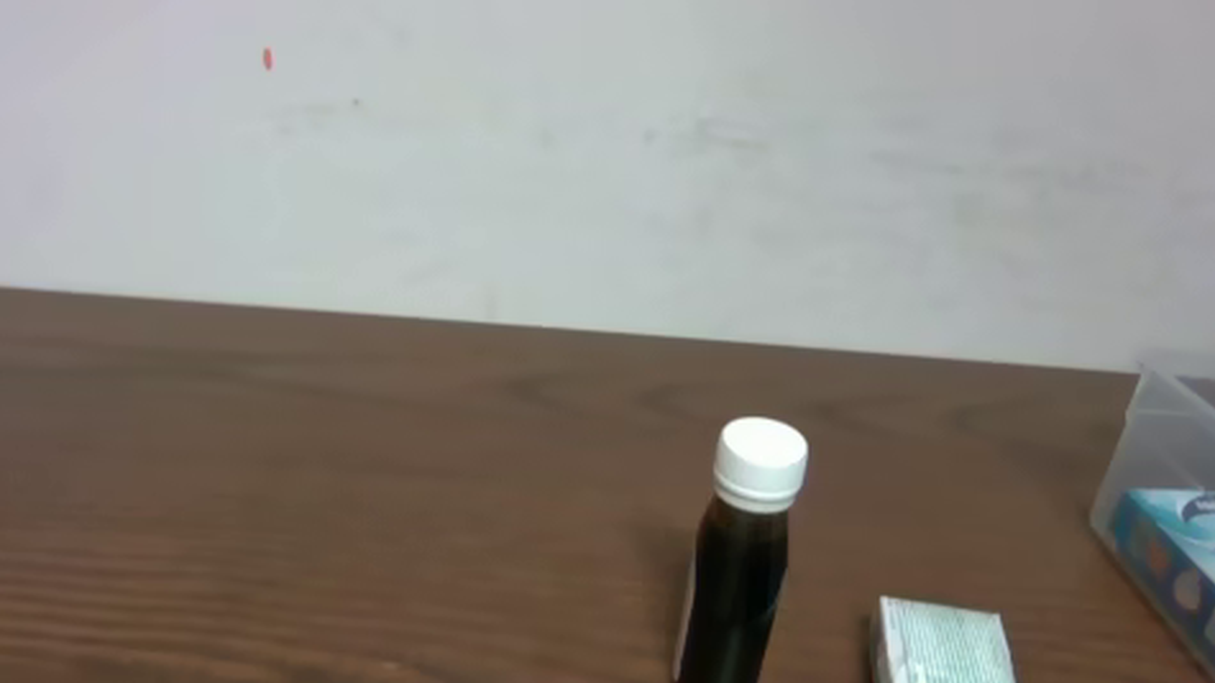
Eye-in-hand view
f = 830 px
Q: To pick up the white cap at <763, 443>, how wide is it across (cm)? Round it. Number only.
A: 3
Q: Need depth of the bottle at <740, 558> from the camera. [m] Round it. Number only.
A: 0.28
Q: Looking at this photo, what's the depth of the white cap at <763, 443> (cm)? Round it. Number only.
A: 27
